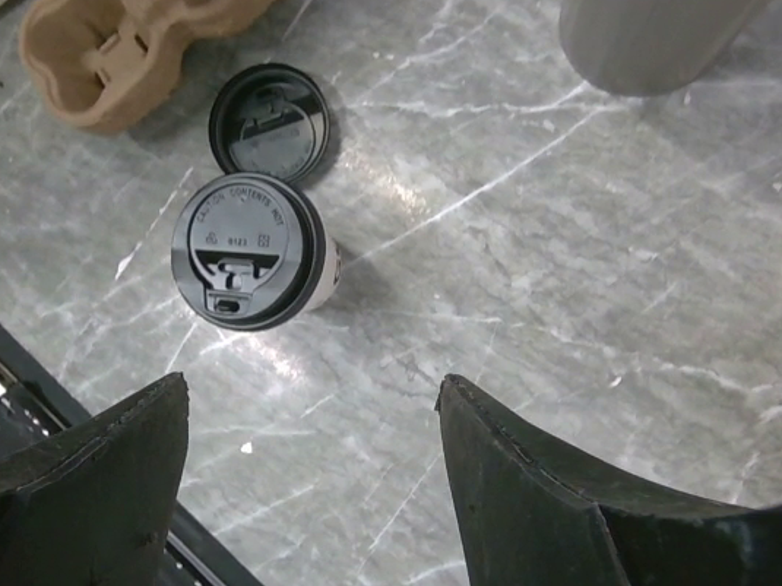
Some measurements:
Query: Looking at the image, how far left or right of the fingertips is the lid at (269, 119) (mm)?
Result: Should be 45mm to the left.
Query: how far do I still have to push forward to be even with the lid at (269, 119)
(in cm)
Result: 30.5cm from the fingertips.
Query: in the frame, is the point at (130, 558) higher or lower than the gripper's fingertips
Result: The point at (130, 558) is lower in the frame.
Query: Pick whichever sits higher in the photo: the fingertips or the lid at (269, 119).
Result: The lid at (269, 119) is higher in the photo.
